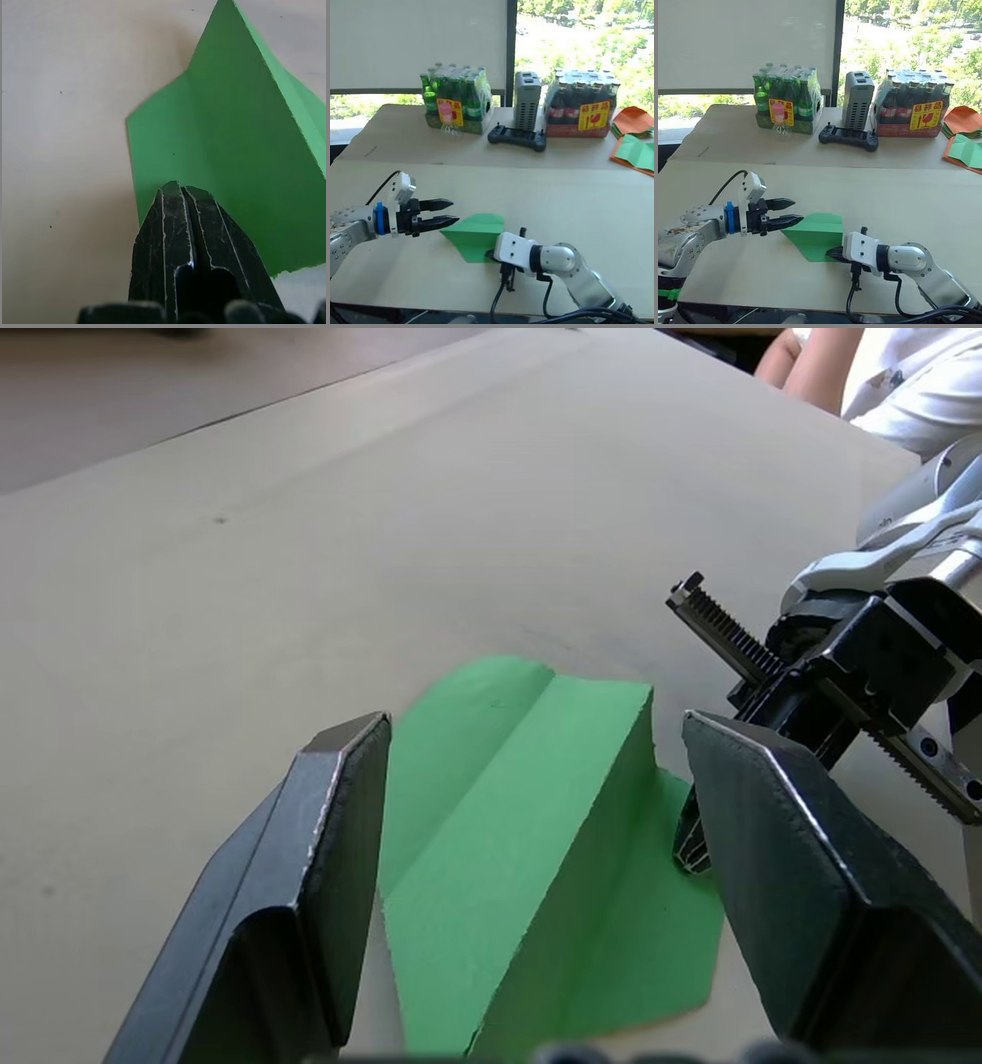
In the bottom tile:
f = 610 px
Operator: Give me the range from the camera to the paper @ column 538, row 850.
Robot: Approximately 157 millimetres.
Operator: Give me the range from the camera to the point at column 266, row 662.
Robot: Approximately 201 millimetres.
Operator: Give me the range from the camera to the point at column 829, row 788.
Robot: Approximately 69 millimetres.
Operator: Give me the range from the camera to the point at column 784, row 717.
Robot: Approximately 195 millimetres.
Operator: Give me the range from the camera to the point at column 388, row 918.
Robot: Approximately 147 millimetres.
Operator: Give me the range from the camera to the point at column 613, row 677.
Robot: Approximately 239 millimetres.
